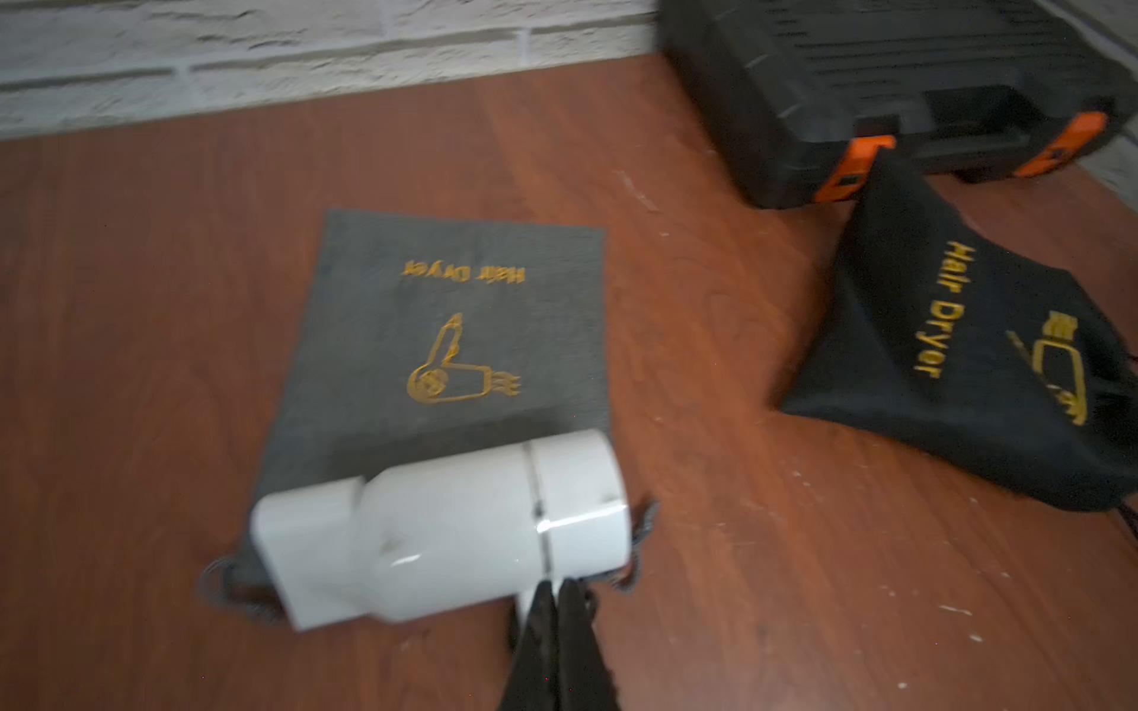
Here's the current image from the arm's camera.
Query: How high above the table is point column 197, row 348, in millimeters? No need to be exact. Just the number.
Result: 0
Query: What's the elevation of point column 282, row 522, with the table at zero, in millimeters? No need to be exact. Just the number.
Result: 65
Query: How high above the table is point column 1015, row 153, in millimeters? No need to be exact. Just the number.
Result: 47
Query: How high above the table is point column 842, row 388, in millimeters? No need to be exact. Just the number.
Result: 28
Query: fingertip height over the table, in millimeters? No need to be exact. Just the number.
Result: 145
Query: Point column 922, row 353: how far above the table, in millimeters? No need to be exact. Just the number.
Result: 49
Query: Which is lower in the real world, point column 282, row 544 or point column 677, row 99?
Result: point column 677, row 99
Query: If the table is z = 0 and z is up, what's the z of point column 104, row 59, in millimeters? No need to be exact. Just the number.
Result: 26
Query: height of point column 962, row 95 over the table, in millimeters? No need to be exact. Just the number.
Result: 71
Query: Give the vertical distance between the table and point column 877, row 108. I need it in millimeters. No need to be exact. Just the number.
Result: 80
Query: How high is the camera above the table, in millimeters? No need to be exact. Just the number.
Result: 252
